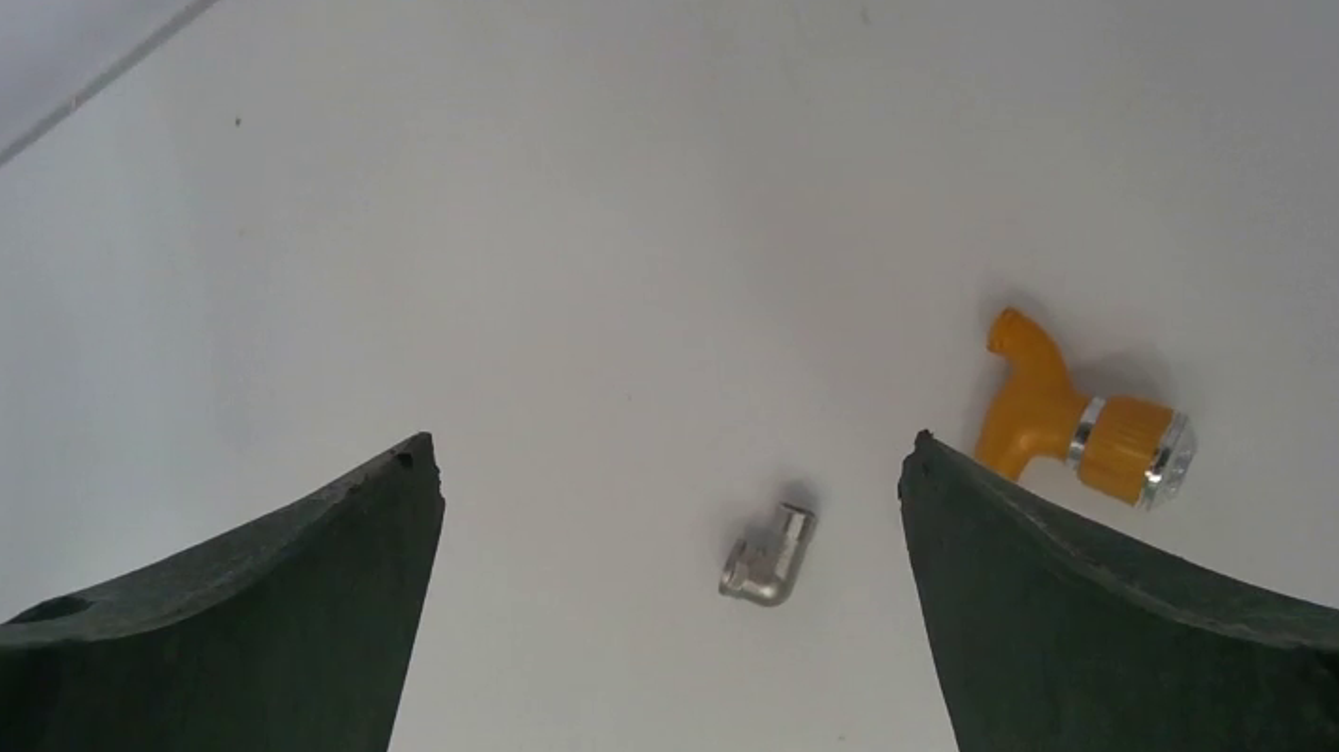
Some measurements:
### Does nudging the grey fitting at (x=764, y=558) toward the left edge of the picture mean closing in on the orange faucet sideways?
No.

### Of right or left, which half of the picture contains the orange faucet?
Right.

